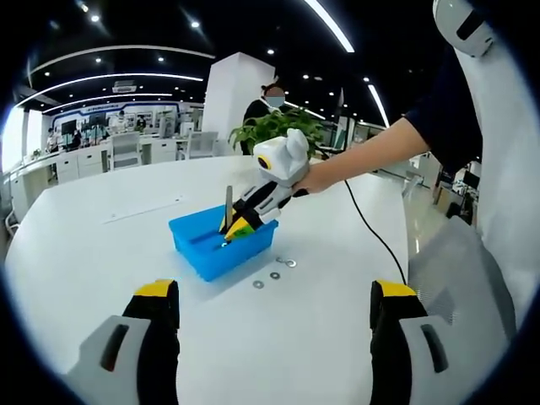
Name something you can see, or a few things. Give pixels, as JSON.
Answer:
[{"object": "container", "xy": [202, 253]}]

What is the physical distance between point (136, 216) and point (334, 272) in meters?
0.46

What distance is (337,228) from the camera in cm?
45.1

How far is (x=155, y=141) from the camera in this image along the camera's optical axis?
2.03 metres

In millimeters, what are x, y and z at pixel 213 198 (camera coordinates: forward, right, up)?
(518, -181, 13)

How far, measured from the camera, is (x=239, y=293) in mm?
225

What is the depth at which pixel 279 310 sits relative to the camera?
207mm

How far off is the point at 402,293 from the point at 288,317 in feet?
0.55

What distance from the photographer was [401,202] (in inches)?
31.81

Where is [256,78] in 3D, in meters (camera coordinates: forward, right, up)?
(2.995, -0.345, 2.566)

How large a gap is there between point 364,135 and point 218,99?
4.50m

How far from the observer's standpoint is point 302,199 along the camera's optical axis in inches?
24.15

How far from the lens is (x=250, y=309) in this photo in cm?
20.2

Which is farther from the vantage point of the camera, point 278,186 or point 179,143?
point 179,143

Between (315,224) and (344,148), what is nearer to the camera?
(315,224)

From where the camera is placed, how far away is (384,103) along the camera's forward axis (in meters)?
3.70

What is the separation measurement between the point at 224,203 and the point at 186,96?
6575 mm

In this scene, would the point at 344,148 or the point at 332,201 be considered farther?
the point at 344,148
